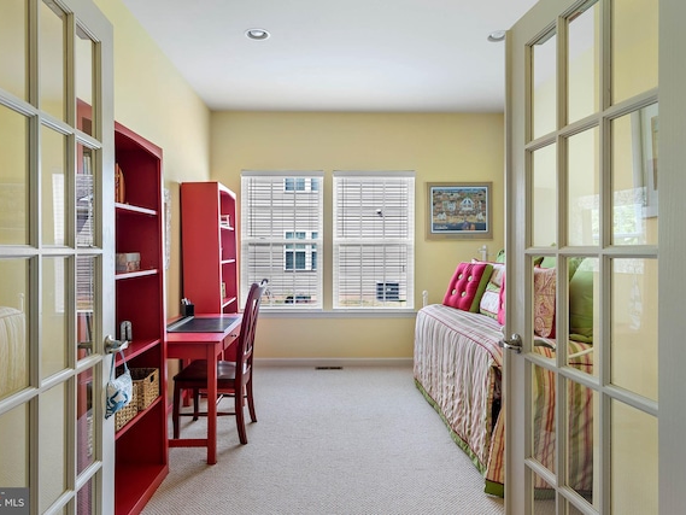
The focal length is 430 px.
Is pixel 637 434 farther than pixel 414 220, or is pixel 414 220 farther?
pixel 414 220

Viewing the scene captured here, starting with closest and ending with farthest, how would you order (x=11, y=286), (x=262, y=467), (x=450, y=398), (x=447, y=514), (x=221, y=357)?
(x=11, y=286)
(x=447, y=514)
(x=262, y=467)
(x=450, y=398)
(x=221, y=357)

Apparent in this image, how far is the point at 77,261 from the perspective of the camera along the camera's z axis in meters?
1.24

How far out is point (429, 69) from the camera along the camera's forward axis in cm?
358

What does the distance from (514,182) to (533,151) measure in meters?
0.12

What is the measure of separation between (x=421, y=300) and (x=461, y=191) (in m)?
1.28

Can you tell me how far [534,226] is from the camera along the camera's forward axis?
1.40 m

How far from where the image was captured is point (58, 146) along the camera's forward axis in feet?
3.72

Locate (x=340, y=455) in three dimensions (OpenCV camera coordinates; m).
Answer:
(-0.02, 1.20, 2.62)

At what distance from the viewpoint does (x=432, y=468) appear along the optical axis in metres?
2.48

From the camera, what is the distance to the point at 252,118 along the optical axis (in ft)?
15.1

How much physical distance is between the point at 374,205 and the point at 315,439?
2640 mm

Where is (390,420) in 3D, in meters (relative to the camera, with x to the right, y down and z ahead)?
(0.35, 1.20, 3.18)

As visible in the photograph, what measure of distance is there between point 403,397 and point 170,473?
1.96m

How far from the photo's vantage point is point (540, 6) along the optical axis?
1340mm

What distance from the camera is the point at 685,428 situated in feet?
2.80

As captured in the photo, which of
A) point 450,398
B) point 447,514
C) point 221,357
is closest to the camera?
point 447,514

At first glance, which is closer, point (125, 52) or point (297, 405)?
point (125, 52)

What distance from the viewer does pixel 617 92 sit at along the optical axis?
1.05 metres

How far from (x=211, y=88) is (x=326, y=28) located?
60.2 inches

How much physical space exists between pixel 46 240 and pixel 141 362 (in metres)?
1.48

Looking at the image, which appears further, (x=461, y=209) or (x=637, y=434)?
(x=461, y=209)

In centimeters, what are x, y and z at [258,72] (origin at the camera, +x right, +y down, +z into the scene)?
(-71, -155, 361)
